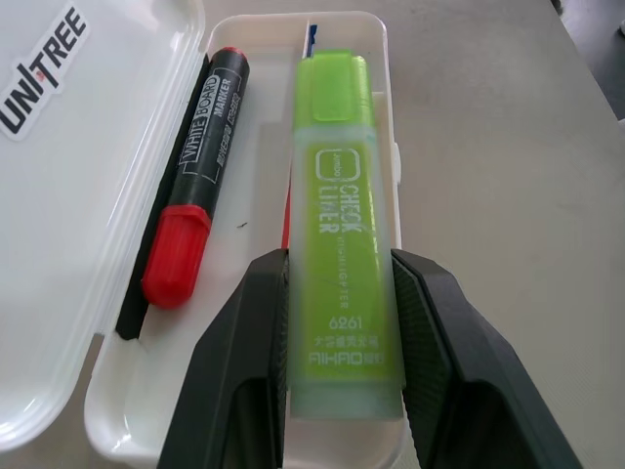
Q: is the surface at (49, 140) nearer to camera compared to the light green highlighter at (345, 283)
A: no
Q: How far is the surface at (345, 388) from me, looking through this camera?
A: 7.7 cm
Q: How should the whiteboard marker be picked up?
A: By the middle of its barrel, keeping the cap on.
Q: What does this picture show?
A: A gripper with dark fingers holds a highlighter above an open white plastic case that has a whiteboard marker inside, on a grey surface.
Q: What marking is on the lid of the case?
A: It has a sticker that reads "UNITREE" in black letters with a touch of red.
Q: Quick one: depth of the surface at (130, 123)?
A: 14.3 cm
